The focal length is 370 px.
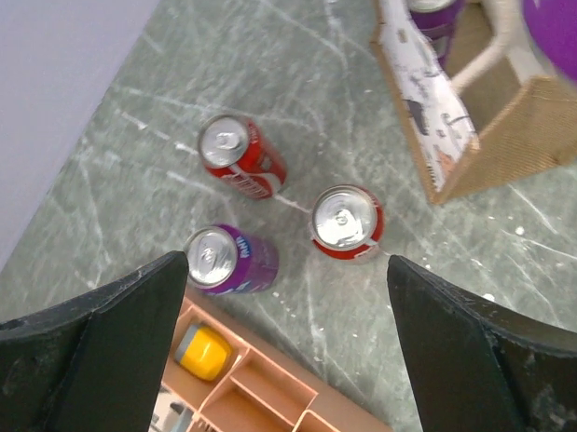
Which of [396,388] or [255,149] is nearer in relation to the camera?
[255,149]

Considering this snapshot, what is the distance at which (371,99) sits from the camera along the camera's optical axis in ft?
1.418

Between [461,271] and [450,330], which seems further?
[461,271]

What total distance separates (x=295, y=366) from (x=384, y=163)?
0.797 ft

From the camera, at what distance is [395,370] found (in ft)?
1.216

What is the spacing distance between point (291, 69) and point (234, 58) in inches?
3.36

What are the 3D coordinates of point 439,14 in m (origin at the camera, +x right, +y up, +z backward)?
(0.131, 0.174, -0.313)

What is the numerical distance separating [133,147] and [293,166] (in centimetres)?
23.5

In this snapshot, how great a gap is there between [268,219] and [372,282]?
140 mm

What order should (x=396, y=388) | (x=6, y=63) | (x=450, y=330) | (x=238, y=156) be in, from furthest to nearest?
(x=6, y=63) → (x=396, y=388) → (x=238, y=156) → (x=450, y=330)

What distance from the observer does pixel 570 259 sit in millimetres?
348

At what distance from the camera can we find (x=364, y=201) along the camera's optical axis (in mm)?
297

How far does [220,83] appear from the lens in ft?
1.616

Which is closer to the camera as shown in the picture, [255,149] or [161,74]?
[255,149]

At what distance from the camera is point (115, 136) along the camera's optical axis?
1.714 ft

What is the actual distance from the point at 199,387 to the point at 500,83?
1.484ft

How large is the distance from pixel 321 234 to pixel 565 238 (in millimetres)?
249

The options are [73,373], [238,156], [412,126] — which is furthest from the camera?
[412,126]

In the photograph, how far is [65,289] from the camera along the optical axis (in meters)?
0.496

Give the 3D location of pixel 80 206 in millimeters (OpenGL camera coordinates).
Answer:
(-295, 14, -515)

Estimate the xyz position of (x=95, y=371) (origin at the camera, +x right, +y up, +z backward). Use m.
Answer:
(-0.042, -0.034, -0.079)

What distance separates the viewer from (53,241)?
516 millimetres

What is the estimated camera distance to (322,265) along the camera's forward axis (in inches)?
16.16
